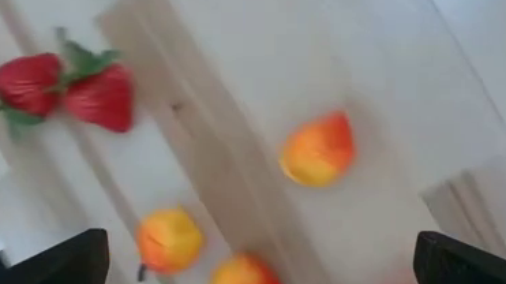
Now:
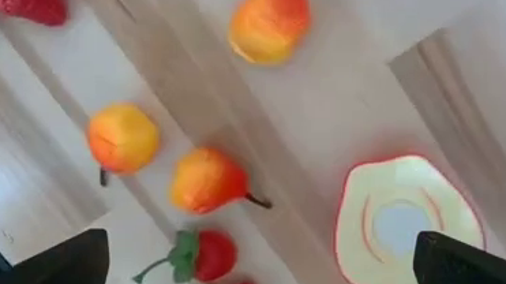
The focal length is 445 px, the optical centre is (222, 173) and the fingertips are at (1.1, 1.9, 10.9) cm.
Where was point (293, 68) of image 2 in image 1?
[336, 192]
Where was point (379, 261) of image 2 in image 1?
out of view
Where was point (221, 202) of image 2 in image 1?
out of view
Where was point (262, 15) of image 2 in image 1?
[311, 145]
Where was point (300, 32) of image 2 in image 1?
[344, 162]
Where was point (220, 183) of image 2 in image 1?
out of view
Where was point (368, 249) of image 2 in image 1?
out of view
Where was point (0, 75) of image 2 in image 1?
[61, 170]
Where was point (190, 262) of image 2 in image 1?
out of view
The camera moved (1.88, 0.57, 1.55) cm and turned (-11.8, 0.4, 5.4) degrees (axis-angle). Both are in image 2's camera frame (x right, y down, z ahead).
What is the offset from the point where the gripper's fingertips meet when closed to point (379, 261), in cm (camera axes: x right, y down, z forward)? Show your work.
In image 1: out of view, so can't triangulate
Depth: about 18.3 cm
Right of the camera = (x - centre x) * depth / focal length = (379 - 222) * 18.3 / 445 = 6.5 cm
Down from the camera = (y - centre y) * depth / focal length = (261 - 173) * 18.3 / 445 = 3.6 cm
Offset = (right, down, depth) - fingertips = (6.5, 3.6, 18.3) - (1.1, 1.9, 10.9) = (5.4, 1.7, 7.4) cm
Between the fingers? no
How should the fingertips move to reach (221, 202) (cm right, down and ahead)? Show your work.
In image 1: out of view, so can't triangulate
Depth: about 19.5 cm
Right of the camera = (x - centre x) * depth / focal length = (221 - 222) * 19.5 / 445 = 0.0 cm
Down from the camera = (y - centre y) * depth / focal length = (202 - 173) * 19.5 / 445 = 1.3 cm
Offset = (right, down, depth) - fingertips = (0.0, 1.3, 19.5) - (1.1, 1.9, 10.9) = (-1.1, -0.6, 8.6) cm
Between the fingers? no
